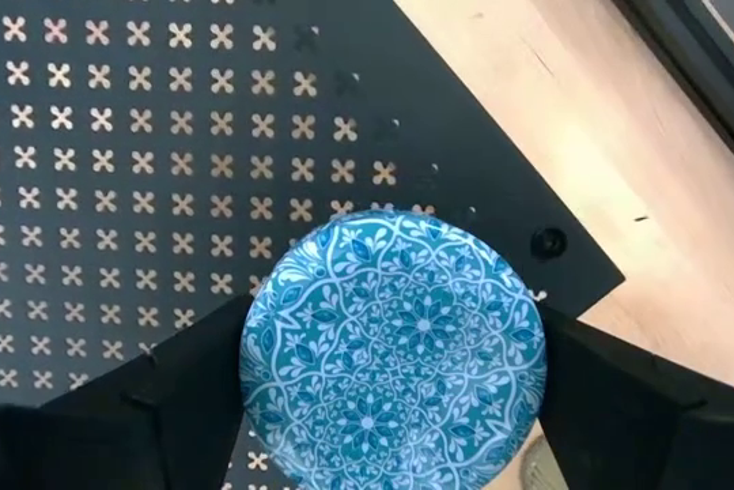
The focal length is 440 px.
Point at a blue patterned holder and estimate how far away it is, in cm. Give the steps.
Position in the image: (393, 346)
Edge pixels: (241, 349), (545, 349)
Apparent size = 545 − 241 = 304 px
Actual size ≈ 5.9 cm
Depth = focal length × actual size / apparent size = 440 × 5.9 / 304 = 8.5 cm
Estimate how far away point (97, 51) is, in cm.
12.0
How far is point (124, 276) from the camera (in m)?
0.13
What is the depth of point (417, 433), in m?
0.09
